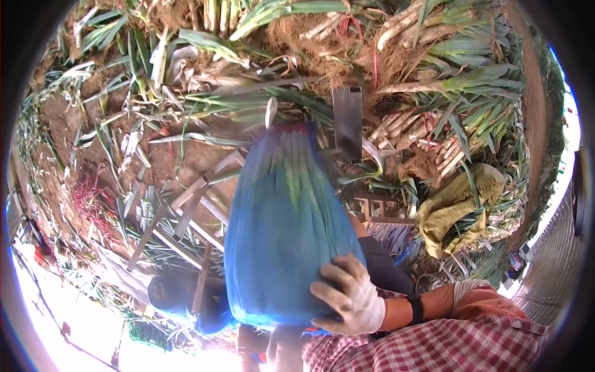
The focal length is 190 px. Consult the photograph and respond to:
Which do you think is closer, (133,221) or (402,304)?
(402,304)

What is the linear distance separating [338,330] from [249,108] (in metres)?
0.683

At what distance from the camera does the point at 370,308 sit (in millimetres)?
233

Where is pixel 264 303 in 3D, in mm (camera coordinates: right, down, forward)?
(-50, 165, 251)

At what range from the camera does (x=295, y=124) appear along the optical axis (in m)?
0.649

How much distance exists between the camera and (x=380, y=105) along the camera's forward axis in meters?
0.677

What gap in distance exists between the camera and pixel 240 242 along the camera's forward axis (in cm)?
32.6

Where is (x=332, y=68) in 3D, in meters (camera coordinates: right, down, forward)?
(0.117, -0.424, 0.537)

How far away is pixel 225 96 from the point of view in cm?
57.0

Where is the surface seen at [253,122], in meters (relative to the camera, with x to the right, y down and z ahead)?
(-0.162, -0.259, 0.652)

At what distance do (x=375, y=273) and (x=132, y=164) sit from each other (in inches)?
39.80

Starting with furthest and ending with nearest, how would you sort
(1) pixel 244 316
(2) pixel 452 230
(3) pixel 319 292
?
(2) pixel 452 230 > (1) pixel 244 316 > (3) pixel 319 292

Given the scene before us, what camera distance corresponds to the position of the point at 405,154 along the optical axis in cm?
80.1

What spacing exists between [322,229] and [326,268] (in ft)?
0.239

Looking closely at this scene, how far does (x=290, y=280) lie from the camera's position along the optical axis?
260mm

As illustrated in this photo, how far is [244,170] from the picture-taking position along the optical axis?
1.724ft

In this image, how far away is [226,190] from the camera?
782mm

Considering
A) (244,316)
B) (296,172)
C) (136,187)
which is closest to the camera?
(244,316)

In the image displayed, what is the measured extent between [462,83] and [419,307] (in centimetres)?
63.5

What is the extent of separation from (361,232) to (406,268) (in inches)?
40.51

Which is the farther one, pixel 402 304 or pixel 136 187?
pixel 136 187

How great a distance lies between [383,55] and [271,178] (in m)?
0.442
